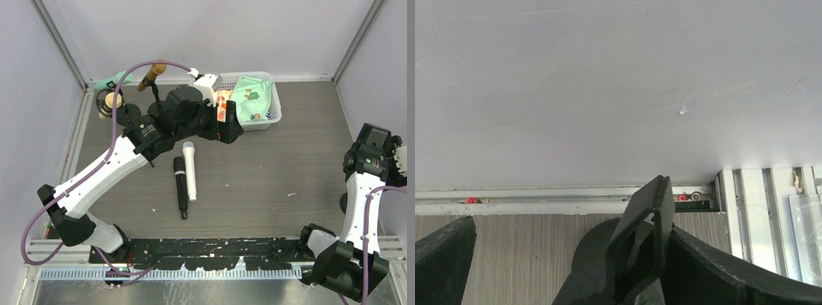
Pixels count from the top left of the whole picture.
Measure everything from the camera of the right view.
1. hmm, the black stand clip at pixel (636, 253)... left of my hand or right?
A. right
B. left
A.
